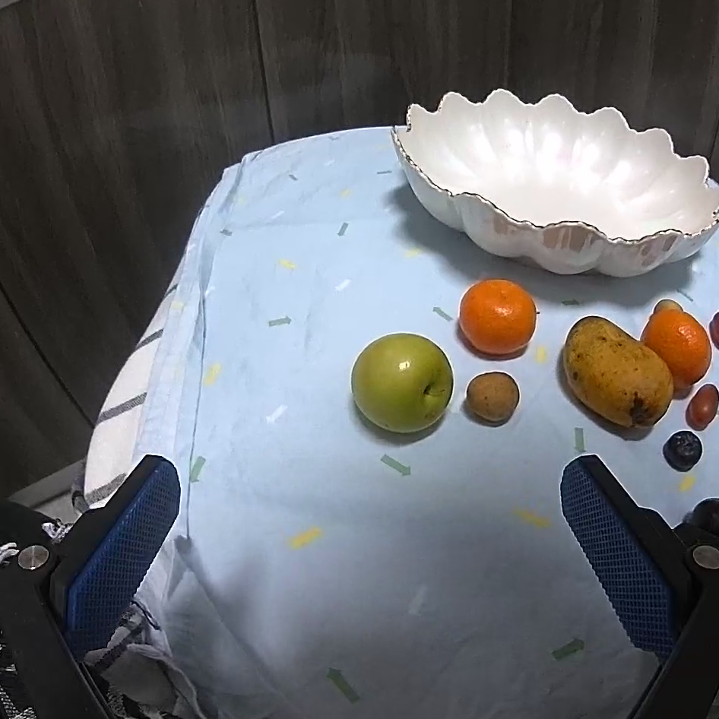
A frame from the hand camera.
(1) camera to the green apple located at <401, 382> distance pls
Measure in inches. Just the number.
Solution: 8.1
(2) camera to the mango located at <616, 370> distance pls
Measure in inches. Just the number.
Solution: 8.3
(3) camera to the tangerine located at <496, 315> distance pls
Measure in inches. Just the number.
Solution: 9.8
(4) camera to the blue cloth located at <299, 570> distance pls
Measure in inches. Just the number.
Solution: 7.0
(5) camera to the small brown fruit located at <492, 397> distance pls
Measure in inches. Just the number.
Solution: 8.7
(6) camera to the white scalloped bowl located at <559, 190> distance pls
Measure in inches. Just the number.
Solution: 16.0
